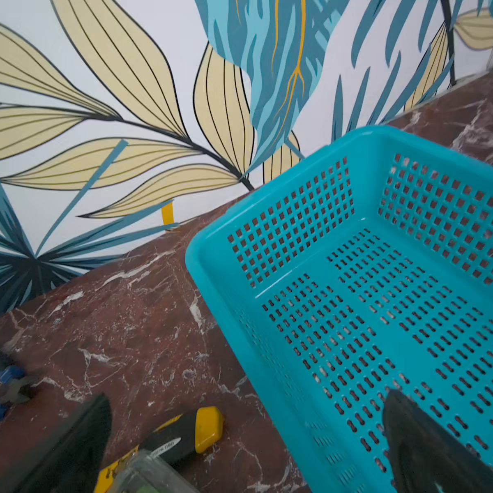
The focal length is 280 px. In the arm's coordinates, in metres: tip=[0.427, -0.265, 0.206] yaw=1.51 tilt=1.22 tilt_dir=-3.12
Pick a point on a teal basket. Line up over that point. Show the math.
Teal basket: pixel (403, 269)
Going straight down, the gripper lands at: (297, 470)
Gap right in the image ≈ 0.141 m
Gap up in the image ≈ 0.165 m
Image right, in the arm's axes = (cos(yaw), sin(yaw)) = (cos(1.51), sin(1.51)) = (0.061, 0.998)
Image up, in the arm's axes = (-sin(yaw), cos(yaw)) = (-0.998, 0.061)
Move = gap right × image right + gap up × image up = 0.141 × (0.061, 0.998) + 0.165 × (-0.998, 0.061) = (-0.156, 0.151) m
New position = tip + move = (0.427, -0.265) + (-0.156, 0.151) = (0.271, -0.114) m
Length of the move = √((-0.156)² + 0.151²) = 0.217 m
Lined up before the move (within 0.02 m)? 0.217 ≥ 0.02, so no
